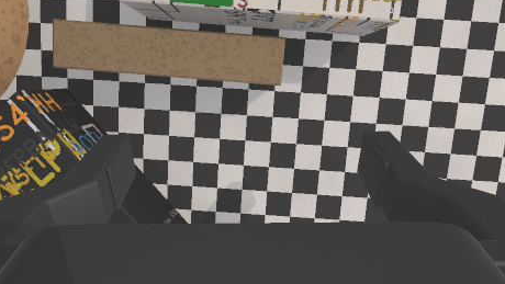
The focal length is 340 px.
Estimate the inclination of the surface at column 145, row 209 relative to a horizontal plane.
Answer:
90 degrees
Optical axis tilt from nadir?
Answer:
11 degrees
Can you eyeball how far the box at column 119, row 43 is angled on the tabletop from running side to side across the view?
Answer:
5 degrees
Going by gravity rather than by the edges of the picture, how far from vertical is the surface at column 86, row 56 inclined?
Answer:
90 degrees
